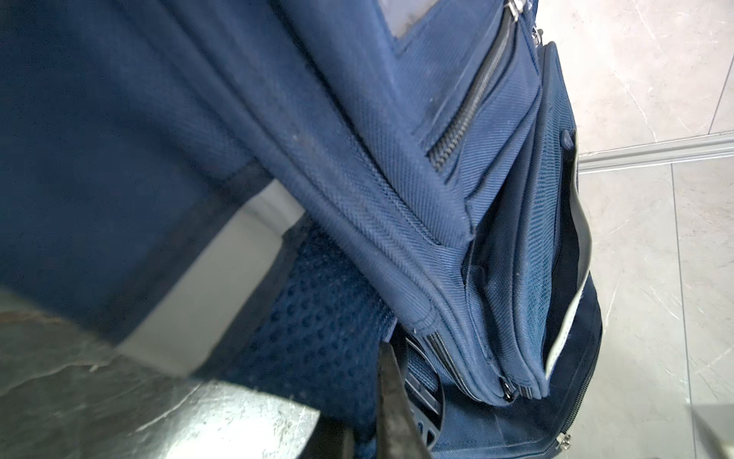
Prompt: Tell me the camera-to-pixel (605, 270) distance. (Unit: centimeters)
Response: Roughly 57.6 cm.

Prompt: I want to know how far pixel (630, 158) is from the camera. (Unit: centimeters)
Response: Roughly 58.0 cm.

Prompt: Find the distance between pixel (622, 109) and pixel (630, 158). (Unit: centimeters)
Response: Roughly 14.8 cm.

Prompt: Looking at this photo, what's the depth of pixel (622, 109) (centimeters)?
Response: Roughly 49.7 cm.

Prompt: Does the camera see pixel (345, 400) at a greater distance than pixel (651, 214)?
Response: No.

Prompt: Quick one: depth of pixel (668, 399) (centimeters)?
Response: Roughly 46.9 cm.

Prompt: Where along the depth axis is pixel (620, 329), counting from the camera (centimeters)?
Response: Roughly 53.4 cm.

